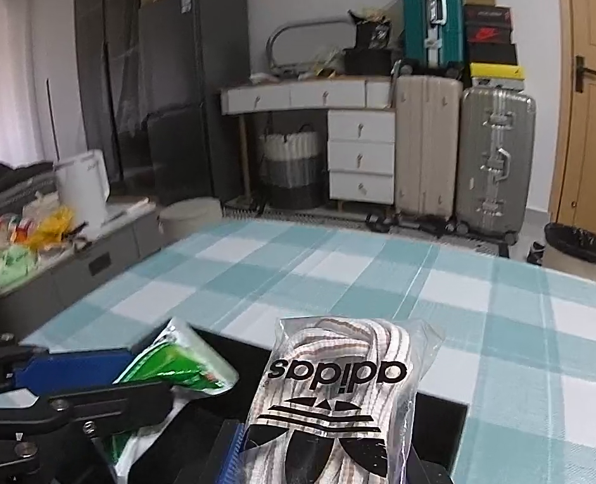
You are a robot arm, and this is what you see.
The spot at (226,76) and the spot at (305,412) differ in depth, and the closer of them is the spot at (305,412).
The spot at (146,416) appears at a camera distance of 0.130m.
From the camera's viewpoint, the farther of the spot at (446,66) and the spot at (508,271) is the spot at (446,66).
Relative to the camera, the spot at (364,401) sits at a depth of 0.099m.
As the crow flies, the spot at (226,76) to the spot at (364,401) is 2.468m.
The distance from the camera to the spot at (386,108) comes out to 1.800m.
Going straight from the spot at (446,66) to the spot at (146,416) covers 1.917m.
